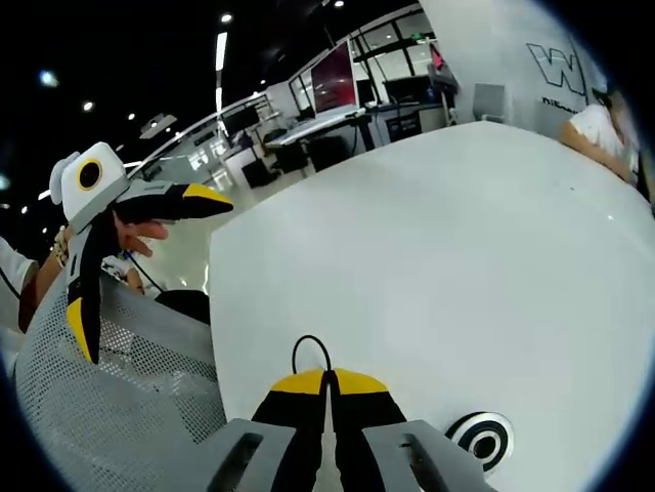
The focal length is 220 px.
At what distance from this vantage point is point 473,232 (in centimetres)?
19.6

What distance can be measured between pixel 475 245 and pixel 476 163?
0.26 meters

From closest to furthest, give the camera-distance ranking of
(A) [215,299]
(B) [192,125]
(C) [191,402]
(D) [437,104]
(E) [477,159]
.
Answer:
(C) [191,402] < (A) [215,299] < (E) [477,159] < (D) [437,104] < (B) [192,125]

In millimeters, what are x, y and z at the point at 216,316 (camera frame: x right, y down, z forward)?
(-132, 62, 222)

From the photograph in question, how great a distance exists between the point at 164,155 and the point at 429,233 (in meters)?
6.12

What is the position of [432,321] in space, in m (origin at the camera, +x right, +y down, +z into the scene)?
(0.077, 0.043, 0.145)

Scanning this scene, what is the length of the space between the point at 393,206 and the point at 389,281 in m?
0.13

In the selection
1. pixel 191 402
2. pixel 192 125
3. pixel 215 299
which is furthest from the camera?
pixel 192 125

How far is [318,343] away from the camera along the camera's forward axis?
6.28 inches

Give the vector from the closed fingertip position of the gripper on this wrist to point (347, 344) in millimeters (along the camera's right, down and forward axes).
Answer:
(9, 0, 29)

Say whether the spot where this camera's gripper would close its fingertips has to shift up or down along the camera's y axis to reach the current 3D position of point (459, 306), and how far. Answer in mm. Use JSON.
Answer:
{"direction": "up", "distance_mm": 28}

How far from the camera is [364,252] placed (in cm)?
22.6

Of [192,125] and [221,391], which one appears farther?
[192,125]

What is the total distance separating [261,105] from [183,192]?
18.563ft

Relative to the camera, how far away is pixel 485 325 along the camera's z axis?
12.5cm

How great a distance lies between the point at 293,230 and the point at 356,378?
0.830ft

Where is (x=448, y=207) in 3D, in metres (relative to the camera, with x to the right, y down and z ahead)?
(0.152, -0.071, 0.240)

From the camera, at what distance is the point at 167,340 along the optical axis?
169mm

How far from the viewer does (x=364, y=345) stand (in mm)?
150

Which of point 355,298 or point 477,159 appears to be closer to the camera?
point 355,298

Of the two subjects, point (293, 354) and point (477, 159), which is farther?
point (477, 159)

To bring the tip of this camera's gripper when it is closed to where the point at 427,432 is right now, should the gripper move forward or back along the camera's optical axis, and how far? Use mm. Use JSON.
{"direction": "back", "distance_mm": 80}

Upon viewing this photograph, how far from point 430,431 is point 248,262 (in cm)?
28.3

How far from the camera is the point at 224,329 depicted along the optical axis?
0.667 ft

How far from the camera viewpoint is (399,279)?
0.607ft

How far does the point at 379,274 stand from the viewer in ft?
0.65

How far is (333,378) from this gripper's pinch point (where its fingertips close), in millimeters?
35
